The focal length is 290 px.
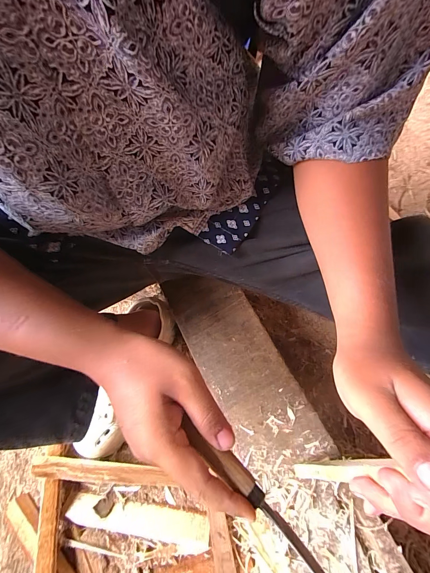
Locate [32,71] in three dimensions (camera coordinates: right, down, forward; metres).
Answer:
(-0.108, -0.127, 0.169)

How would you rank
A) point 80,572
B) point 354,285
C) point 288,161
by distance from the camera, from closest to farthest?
point 354,285
point 288,161
point 80,572

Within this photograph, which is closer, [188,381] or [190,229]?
[188,381]

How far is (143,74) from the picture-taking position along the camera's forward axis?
16.9 centimetres

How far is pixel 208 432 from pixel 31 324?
6.02 inches

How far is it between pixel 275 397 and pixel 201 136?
1.079 feet

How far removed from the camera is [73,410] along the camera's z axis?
36.3cm

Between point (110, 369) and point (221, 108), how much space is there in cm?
22.5

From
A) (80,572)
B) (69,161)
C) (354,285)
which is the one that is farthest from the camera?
(80,572)

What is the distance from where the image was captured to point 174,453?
0.20m

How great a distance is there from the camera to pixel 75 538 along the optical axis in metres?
0.43

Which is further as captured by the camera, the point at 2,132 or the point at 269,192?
the point at 269,192

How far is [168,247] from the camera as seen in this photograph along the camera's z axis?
343mm

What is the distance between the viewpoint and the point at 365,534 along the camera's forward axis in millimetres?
326

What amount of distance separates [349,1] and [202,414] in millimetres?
295

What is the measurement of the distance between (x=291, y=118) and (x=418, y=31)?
4.23 inches

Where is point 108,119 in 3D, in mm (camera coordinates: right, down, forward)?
(-75, -118, 202)

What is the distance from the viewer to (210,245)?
338 millimetres

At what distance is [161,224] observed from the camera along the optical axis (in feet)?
0.98

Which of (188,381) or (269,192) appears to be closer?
(188,381)

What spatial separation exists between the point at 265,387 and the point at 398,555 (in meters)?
0.22

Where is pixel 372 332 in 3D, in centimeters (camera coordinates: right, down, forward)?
(12.5, 3.7, 22.7)

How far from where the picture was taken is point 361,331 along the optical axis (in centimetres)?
23.1
